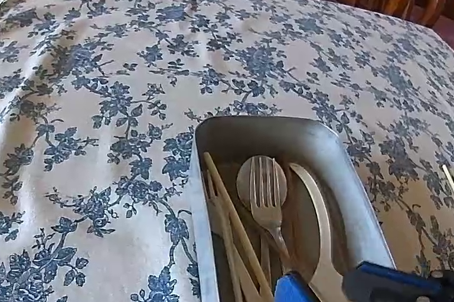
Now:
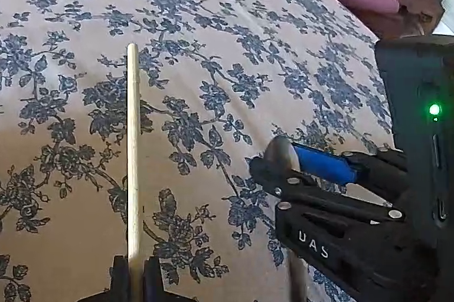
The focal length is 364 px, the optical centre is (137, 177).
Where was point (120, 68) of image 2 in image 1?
[391, 132]
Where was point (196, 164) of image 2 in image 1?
[442, 204]
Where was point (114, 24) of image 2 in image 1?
[377, 98]
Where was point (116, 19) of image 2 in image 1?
[377, 94]
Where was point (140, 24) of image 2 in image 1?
[392, 101]
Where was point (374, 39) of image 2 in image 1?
out of view
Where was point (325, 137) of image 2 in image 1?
out of view
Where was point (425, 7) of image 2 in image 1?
out of view
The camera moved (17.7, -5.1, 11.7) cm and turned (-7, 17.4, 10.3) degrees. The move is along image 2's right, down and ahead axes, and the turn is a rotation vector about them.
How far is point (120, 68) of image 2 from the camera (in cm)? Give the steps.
Same point in image 1: (391, 132)
Lens distortion: too large to triangulate
Depth ≈ 28.6 cm
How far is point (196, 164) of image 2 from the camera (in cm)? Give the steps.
Same point in image 1: (442, 204)
Lens distortion: too large to triangulate
Depth ≈ 23.7 cm
